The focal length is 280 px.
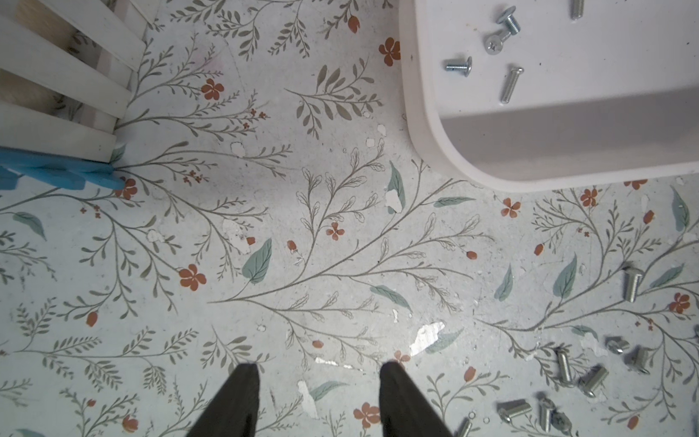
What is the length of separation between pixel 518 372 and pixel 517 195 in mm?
124

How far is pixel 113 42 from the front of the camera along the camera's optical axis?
0.159m

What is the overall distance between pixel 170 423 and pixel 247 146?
0.204 m

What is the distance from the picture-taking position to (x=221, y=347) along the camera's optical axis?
208 millimetres

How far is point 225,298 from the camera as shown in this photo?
20.6 cm

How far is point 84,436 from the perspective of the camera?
0.666 ft

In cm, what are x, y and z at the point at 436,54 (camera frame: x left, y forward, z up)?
(-5.9, 20.3, 10.7)

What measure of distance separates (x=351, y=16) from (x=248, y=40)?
0.073 meters

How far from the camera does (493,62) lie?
0.204 m

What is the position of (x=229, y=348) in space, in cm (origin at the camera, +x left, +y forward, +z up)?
(9.1, 20.8, -9.1)

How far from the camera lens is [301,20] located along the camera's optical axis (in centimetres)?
19.7

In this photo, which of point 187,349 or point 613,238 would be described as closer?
point 187,349

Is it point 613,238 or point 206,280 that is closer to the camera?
point 206,280

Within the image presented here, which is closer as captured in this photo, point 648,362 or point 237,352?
point 237,352

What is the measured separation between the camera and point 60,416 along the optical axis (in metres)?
0.200

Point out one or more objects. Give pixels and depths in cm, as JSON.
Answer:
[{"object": "storage box", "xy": [433, 139], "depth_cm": 14.6}]

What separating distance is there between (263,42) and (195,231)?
13.5 cm

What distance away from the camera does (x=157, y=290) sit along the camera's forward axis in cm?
20.1
